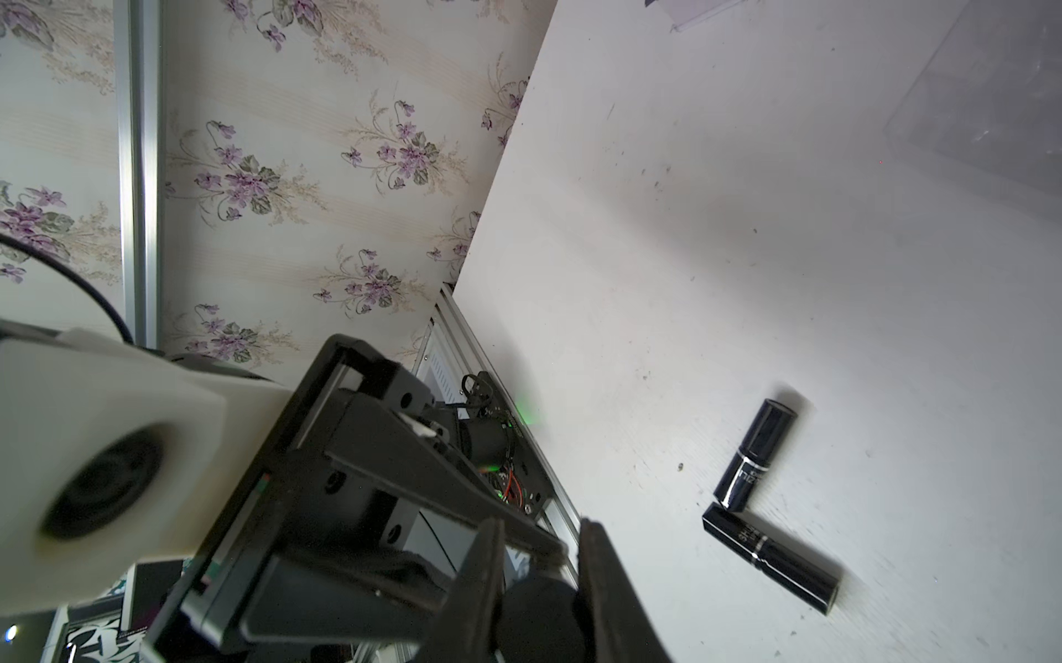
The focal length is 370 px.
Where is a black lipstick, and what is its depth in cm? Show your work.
Pixel: (750, 463)
Edges: (725, 508), (782, 405)
Span in the image = sqrt((782 - 725)^2 + (508 - 405)^2) = 118 px
Actual span ≈ 7.6 cm
Depth = focal length * actual span / span in the image = 370 * 7.6 / 118 = 23.8 cm
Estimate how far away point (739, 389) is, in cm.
27.0
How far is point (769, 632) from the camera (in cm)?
24.3
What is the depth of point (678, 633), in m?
0.289
